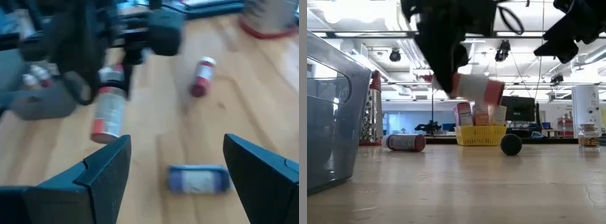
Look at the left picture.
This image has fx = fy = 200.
- Depth reading at the blue-labelled bottle @ (199, 179)? Use meters. Leave out the unit.
= 0.254
- From the camera's perspective on the wrist, up or down to point at the blue-labelled bottle @ (199, 179)?
= down
- Sideways move to line up with the blue-labelled bottle @ (199, 179), please. Use meters. Leave out the unit. Count right as positive.
= 0.036
